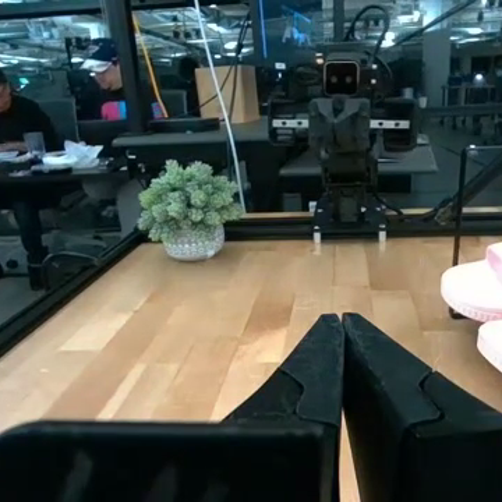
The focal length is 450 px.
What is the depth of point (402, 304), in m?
0.527
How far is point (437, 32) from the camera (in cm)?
328.6
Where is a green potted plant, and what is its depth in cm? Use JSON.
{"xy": [188, 202], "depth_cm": 63.2}
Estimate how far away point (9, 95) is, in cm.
234.0
